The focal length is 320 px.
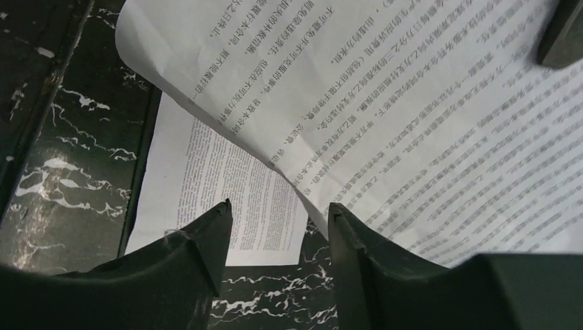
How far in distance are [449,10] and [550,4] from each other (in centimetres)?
4.5

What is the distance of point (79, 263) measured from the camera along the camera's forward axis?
307mm

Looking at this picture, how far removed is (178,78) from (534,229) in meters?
0.203

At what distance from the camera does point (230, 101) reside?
0.147 meters

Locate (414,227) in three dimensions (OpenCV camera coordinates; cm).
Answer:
(6.6, 3.4, 17.0)

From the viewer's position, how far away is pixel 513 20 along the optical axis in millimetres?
139

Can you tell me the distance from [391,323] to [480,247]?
5.75 inches

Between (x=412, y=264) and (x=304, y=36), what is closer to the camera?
(x=412, y=264)

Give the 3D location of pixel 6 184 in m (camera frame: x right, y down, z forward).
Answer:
(-0.238, 0.017, 0.267)

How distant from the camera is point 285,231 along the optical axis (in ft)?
1.701

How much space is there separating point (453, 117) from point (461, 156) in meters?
0.021

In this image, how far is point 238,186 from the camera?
1.461 ft

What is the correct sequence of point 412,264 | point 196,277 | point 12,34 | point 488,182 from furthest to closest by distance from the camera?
1. point 12,34
2. point 488,182
3. point 196,277
4. point 412,264

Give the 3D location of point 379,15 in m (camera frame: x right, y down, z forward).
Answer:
(0.038, -0.065, 0.138)

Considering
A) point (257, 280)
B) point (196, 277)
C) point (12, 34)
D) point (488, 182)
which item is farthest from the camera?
point (257, 280)

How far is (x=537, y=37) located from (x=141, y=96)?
0.338m

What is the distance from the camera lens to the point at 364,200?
164 millimetres

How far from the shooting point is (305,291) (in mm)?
574

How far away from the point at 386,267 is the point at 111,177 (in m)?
0.327

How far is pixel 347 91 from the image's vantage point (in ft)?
0.489

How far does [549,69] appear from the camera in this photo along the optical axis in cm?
14.6

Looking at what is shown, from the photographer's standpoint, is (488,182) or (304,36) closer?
(304,36)

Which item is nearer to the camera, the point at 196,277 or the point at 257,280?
the point at 196,277
